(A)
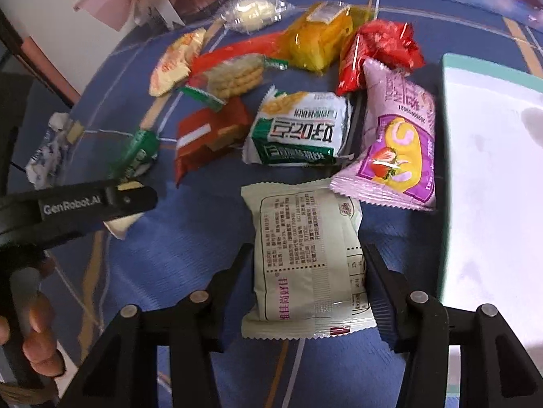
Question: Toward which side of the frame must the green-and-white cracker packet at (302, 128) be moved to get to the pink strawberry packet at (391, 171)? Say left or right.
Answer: right

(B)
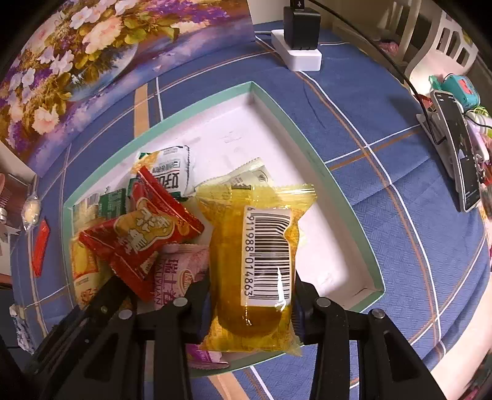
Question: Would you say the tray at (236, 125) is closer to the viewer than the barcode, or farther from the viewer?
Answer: farther

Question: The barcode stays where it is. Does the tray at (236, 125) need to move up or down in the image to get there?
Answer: down

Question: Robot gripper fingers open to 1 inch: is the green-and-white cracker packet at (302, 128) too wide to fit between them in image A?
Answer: yes

